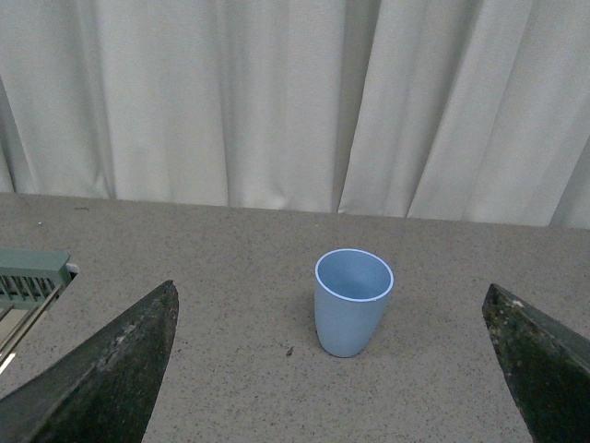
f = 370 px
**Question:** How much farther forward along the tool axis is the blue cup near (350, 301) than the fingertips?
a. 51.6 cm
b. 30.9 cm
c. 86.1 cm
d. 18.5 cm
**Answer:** d.

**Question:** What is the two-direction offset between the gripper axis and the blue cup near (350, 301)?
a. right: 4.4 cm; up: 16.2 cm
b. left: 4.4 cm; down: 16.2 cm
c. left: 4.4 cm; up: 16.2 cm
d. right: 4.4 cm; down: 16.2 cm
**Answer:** d.

